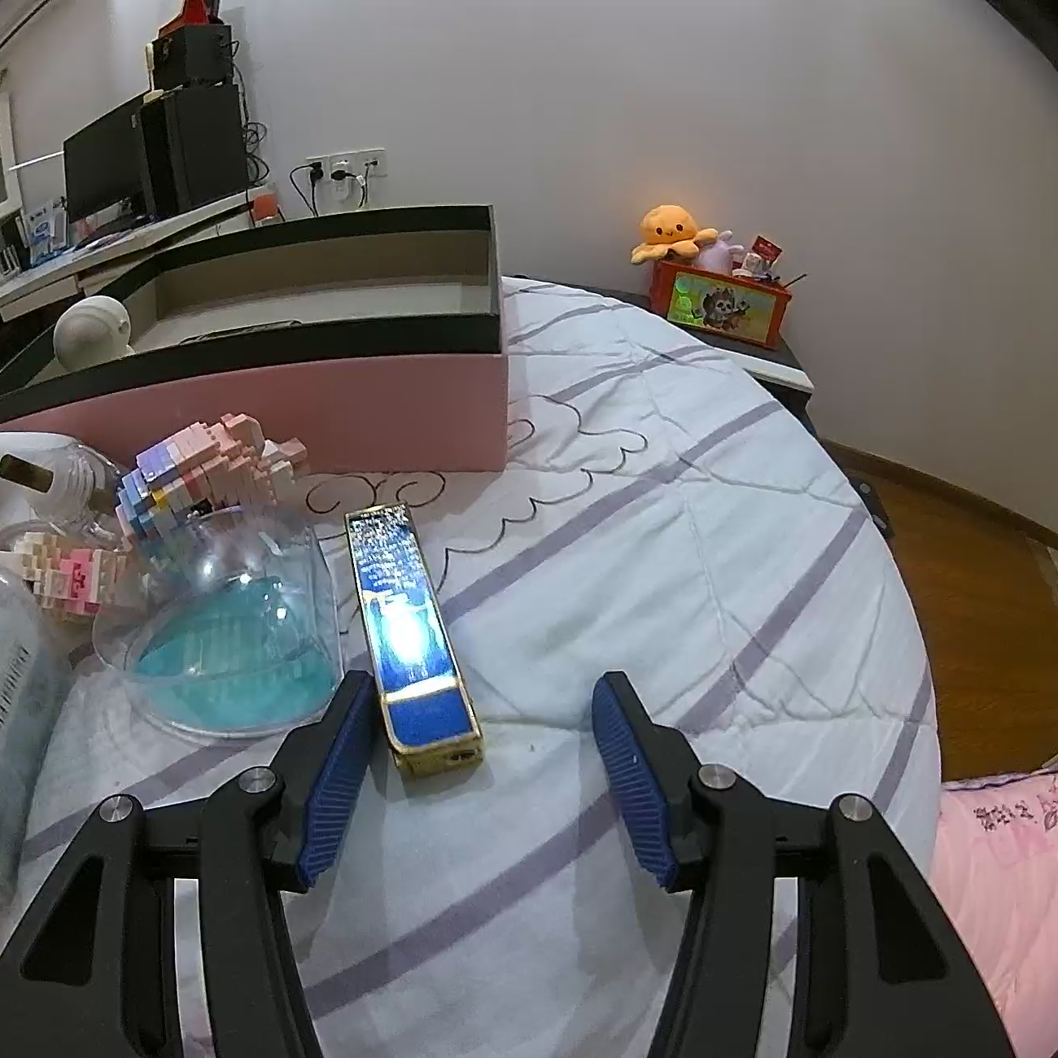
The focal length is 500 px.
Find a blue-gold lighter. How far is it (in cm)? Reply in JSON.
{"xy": [431, 725], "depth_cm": 10.4}
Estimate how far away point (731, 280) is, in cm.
91.6
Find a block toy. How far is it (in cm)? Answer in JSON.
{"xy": [223, 465], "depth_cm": 12.5}
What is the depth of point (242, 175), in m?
0.998
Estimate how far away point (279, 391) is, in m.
0.154
